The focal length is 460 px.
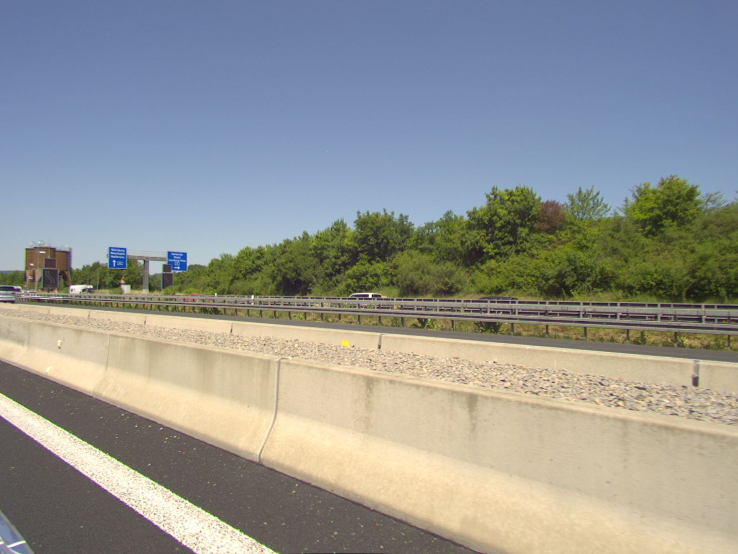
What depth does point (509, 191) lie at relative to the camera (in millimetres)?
50315

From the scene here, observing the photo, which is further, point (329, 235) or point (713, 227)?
point (329, 235)

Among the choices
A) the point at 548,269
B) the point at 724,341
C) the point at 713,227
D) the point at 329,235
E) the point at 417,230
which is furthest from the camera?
the point at 329,235

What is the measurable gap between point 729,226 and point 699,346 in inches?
1112

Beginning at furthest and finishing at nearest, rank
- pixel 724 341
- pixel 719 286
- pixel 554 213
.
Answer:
1. pixel 554 213
2. pixel 719 286
3. pixel 724 341

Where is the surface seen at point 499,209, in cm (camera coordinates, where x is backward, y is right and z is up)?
(-5039, 1403, 710)

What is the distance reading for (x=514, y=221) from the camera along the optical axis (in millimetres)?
47405

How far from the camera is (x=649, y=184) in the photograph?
45926 mm

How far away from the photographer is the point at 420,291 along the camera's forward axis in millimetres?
53254

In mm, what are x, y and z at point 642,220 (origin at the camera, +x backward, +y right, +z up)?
(-42799, 24546, 4889)

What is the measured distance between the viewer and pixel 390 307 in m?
26.1

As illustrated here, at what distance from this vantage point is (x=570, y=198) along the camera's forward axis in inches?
1795

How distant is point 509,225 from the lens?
49.4 meters

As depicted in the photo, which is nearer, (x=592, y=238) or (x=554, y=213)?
(x=592, y=238)

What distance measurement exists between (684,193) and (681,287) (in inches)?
410

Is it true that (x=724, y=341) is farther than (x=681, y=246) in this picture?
No

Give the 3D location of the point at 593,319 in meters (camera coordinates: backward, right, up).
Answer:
(-19.29, 9.11, -1.69)

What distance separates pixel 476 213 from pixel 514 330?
1381 inches

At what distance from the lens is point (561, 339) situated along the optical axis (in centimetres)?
1743

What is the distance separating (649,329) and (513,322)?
448 cm

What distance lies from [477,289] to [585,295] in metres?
10.9

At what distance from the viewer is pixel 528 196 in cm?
4940

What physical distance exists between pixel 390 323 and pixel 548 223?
30.1 metres
